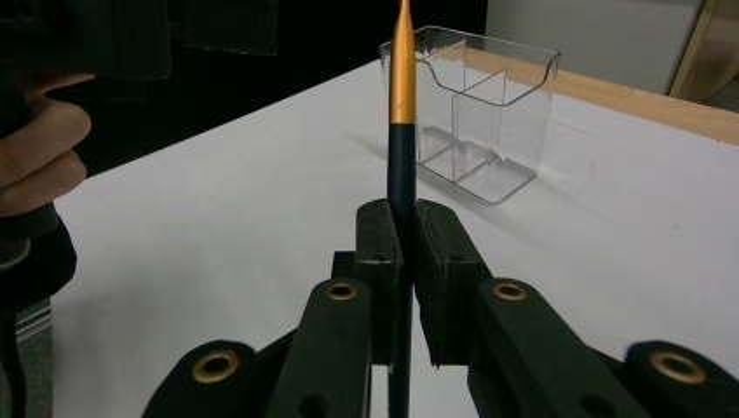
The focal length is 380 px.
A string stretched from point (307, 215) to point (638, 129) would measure 30.5 cm.
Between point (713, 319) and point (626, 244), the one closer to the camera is point (713, 319).
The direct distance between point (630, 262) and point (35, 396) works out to 37.3 cm.
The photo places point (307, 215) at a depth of 32.0 cm.
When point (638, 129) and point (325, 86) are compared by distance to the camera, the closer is point (638, 129).
